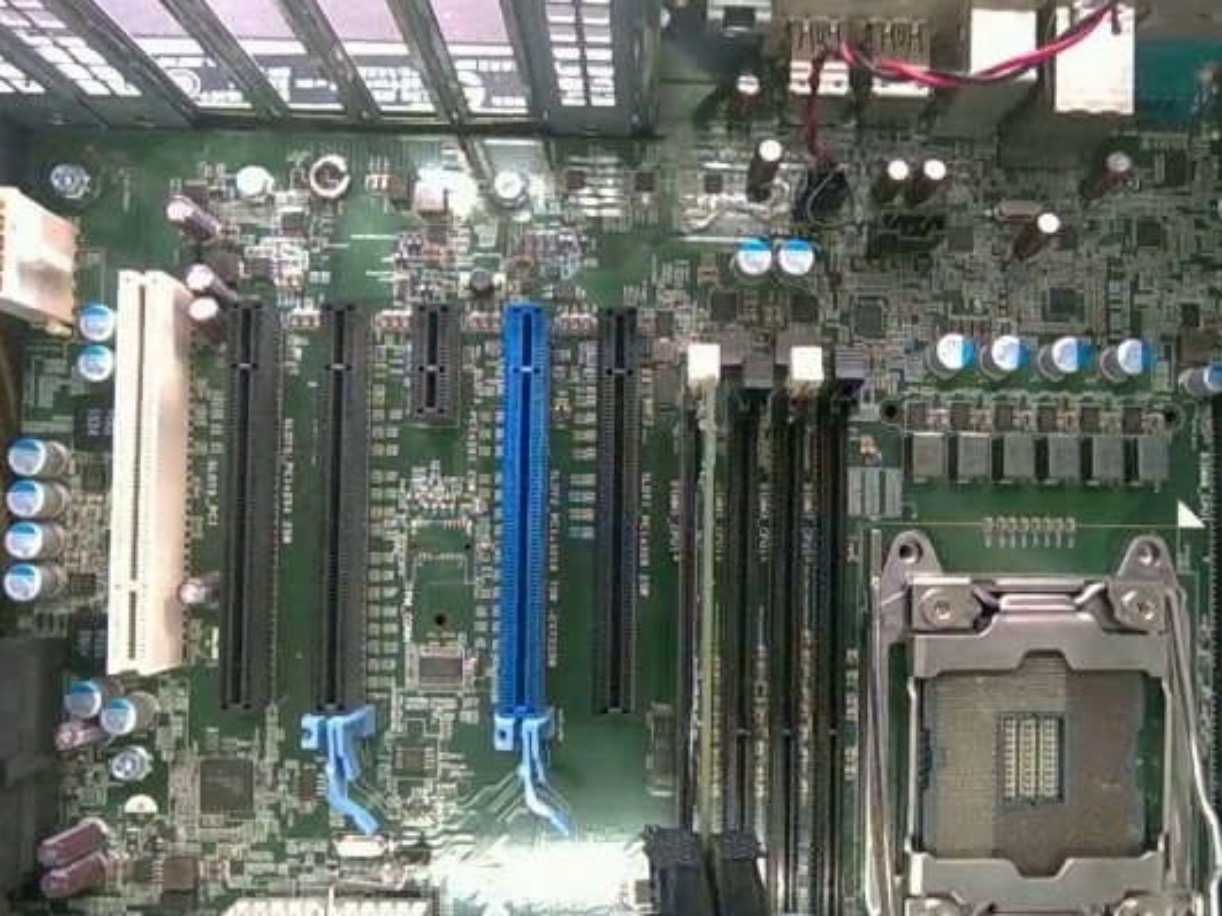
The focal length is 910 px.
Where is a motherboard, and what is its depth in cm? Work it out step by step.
Position in the image: (525, 505)
Edge pixels: (12, 598), (1216, 582)
Span in the image = sqrt((1216 - 12)^2 + (598 - 582)^2) = 1204 px
Actual span ≈ 27.4 cm
Distance from the camera = focal length * actual span / span in the image = 910 * 27.4 / 1204 = 20.7 cm
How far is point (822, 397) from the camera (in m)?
0.202
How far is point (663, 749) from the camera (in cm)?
20.8
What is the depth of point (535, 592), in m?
0.202
